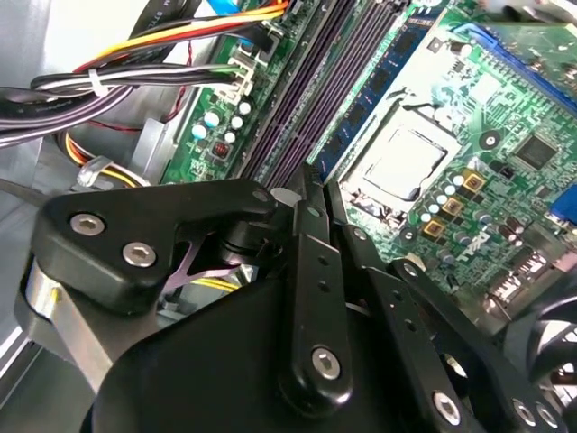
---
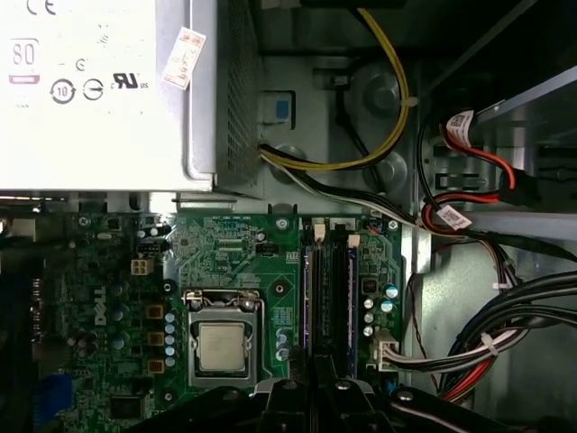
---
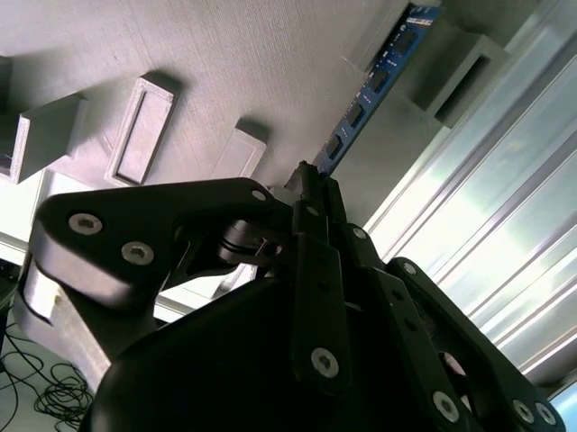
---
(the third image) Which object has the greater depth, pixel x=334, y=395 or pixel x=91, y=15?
pixel x=91, y=15
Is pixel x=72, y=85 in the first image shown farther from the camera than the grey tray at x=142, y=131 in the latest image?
no
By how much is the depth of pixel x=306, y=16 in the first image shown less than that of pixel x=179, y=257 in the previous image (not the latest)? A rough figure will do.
68 millimeters
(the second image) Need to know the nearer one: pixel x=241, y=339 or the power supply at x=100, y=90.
the power supply at x=100, y=90
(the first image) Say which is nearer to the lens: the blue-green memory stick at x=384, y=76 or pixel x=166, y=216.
pixel x=166, y=216
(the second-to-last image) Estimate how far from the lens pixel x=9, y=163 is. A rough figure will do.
94 millimeters
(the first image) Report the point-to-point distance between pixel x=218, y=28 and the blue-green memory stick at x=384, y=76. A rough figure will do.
74 millimeters
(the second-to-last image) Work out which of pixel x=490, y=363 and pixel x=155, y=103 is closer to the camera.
pixel x=155, y=103
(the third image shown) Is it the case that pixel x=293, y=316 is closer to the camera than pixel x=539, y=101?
yes
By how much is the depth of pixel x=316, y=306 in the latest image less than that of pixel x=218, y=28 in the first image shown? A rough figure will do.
55 millimeters
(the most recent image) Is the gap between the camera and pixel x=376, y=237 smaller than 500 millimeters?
yes
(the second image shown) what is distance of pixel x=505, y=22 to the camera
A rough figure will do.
150 millimeters
